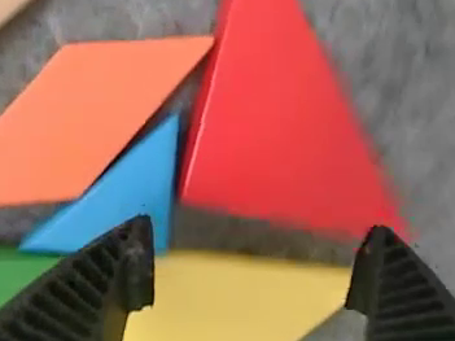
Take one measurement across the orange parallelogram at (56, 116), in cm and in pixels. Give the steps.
Real size ≈ 2.6 cm
Edge pixels: (25, 88), (109, 163)
Size in pixels = √((109 - 25)² + (163 - 88)²) = 113 px
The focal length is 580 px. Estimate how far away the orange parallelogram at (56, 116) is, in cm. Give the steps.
Distance = focal length · real size / size in pixels = 580 · 2.6 / 113 = 13.3 cm
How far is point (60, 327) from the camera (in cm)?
9.2
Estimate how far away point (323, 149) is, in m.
0.15
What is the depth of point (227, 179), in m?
0.15
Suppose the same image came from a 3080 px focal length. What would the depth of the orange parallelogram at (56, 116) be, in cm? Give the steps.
Distance = focal length · real size / size in pixels = 3080 · 2.6 / 113 = 70.9 cm
